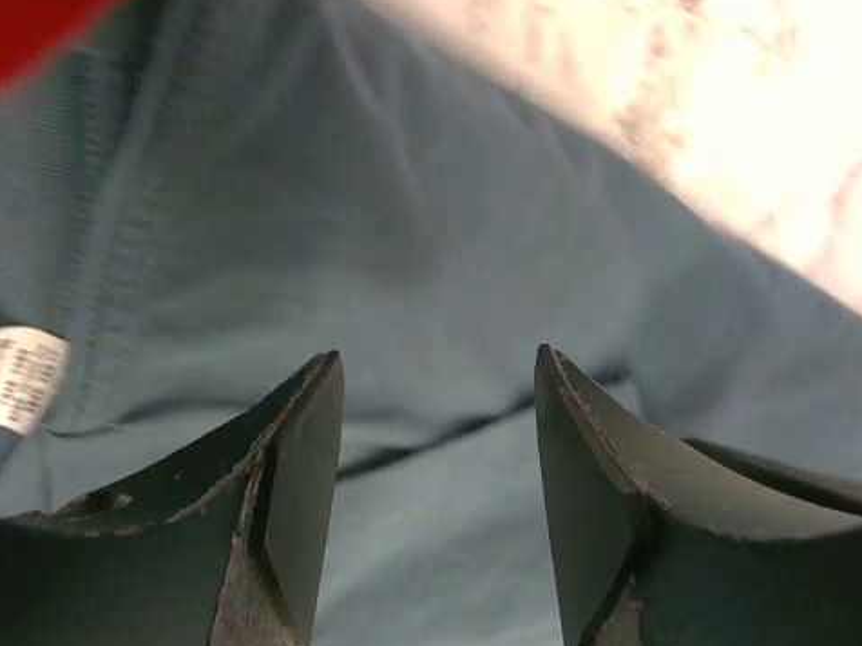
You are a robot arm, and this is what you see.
From the tips of the fingers, how far is it to the grey cloth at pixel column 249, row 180?
Answer: 56 mm.
Test item: indicate whether the label is located left or right of the gripper.
Answer: Left.
